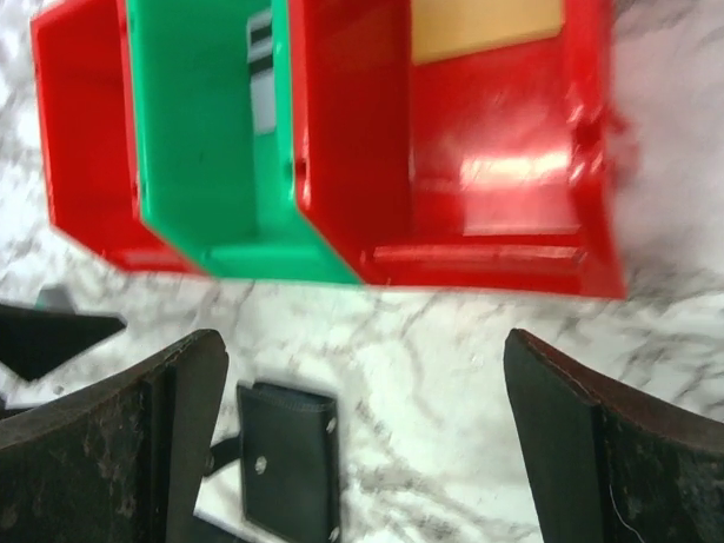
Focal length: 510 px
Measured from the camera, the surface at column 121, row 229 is 36.0cm away.
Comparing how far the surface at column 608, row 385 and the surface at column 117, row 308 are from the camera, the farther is the surface at column 117, row 308.
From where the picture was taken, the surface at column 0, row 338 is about 33.3cm away.
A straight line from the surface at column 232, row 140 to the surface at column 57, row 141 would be 12.2cm long.
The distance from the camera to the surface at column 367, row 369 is 30.4cm.
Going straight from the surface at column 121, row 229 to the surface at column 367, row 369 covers 19.9cm.
